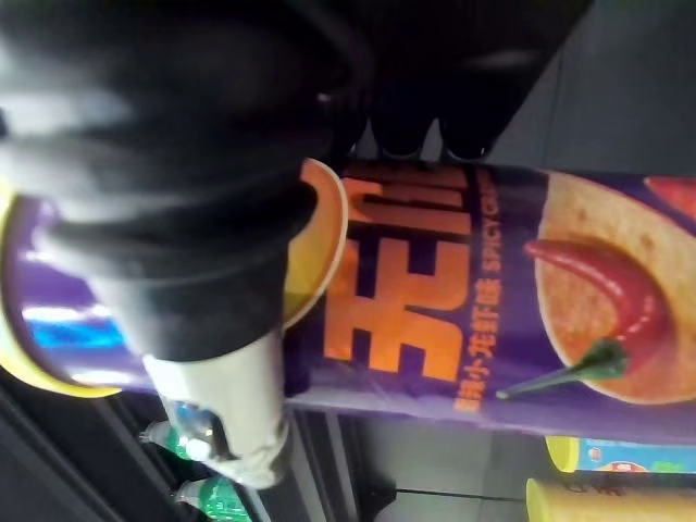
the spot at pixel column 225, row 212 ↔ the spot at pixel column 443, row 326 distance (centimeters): 5
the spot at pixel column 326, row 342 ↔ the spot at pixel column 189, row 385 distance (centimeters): 3
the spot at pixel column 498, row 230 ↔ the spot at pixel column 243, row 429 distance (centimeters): 8
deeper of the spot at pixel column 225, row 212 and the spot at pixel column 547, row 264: spot at pixel column 547, row 264
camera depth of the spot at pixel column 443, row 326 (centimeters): 8
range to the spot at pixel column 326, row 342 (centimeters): 8
